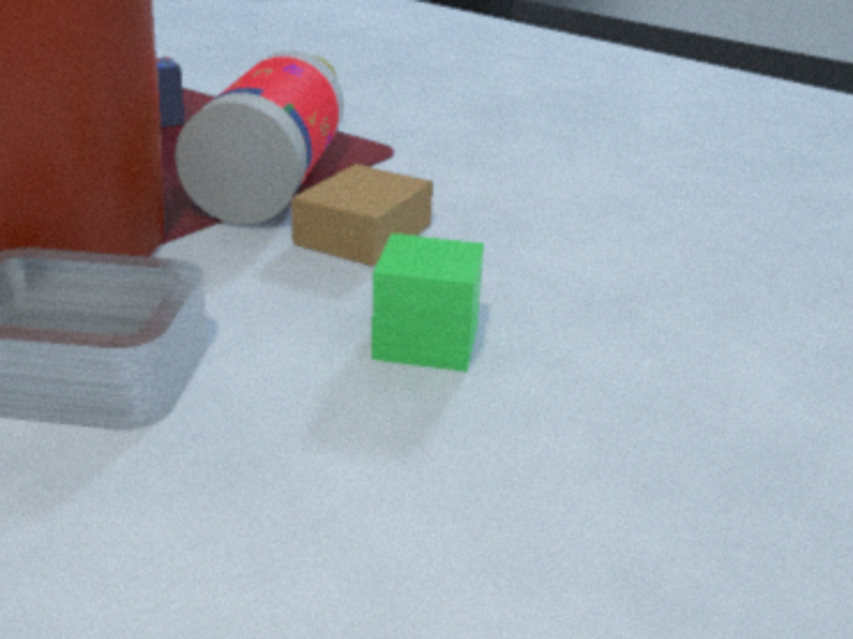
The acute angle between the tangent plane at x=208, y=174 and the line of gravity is 0 deg.
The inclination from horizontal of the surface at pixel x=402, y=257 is 0 deg.
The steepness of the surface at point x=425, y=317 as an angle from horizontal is 90 deg.
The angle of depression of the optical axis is 29 deg.
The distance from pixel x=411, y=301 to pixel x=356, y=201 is 3.6 inches.
